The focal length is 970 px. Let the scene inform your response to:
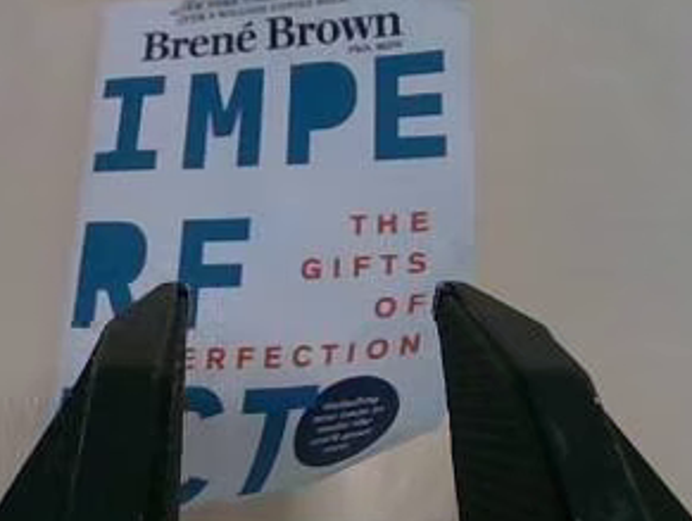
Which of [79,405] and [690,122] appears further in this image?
[690,122]

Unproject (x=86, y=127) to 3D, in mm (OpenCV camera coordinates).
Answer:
(-100, -51, 362)

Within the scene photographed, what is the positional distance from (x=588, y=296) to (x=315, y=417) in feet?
0.341

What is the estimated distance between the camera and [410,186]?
32.9 centimetres

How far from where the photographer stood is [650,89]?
36.9 cm

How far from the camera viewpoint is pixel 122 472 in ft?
0.250

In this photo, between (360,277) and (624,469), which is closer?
(624,469)

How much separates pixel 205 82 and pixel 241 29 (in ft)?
0.082

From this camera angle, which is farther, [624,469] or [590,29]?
[590,29]

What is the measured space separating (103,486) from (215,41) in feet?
1.010

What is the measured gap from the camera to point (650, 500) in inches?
3.15

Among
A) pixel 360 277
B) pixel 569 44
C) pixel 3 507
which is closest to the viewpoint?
pixel 3 507

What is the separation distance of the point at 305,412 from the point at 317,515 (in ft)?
0.100

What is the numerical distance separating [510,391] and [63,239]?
0.929 feet

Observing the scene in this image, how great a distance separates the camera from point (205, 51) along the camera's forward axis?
36.3cm

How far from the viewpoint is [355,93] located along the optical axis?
0.344 meters

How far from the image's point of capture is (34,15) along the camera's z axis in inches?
15.04

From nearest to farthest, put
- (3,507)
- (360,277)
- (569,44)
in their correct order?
(3,507) < (360,277) < (569,44)

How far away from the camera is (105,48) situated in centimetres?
37.2

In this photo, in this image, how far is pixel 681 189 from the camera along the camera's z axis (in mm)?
353

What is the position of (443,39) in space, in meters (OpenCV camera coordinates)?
(0.034, -0.078, 0.343)

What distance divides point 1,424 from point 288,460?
0.346 ft

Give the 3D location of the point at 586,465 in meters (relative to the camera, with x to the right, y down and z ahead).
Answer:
(0.019, 0.016, 0.080)
